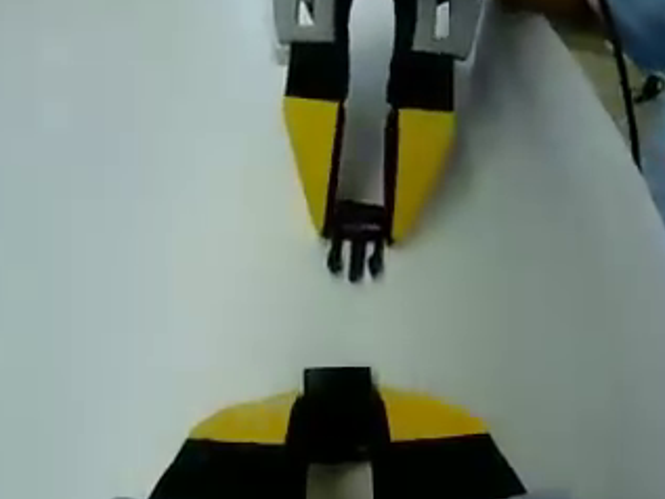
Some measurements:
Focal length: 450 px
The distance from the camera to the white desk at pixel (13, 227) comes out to 0.167 metres.
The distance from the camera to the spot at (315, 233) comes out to 0.168 metres.
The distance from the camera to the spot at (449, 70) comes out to 0.138 metres.
